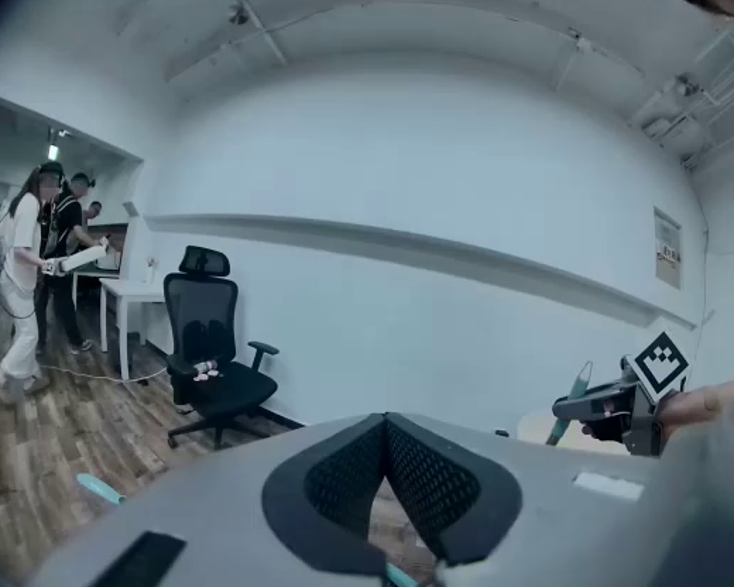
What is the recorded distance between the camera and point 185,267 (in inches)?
42.86

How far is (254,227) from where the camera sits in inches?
60.10

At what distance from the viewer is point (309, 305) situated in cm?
140.0

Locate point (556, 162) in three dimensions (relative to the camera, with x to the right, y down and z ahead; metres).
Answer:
(1.167, -0.850, 0.942)

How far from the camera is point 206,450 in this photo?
94.8 cm

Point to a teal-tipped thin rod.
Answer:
[96, 490]

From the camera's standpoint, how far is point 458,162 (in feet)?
3.551

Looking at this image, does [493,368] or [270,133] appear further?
[270,133]

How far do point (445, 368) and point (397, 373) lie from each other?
0.298 m

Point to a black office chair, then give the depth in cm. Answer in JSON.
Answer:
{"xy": [211, 352], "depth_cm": 119.9}

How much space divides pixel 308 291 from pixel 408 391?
919 millimetres

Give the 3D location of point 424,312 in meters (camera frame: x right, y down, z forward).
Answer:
(0.340, 0.113, 1.240)

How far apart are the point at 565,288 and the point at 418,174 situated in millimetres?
1165

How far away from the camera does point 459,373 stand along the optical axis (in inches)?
46.43

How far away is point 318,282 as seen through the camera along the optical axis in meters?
1.392

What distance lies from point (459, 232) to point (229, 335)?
160.2 centimetres

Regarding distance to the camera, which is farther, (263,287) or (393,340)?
(263,287)

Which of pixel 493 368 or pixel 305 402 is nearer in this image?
pixel 493 368

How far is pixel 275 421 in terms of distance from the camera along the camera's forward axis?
143.6 centimetres
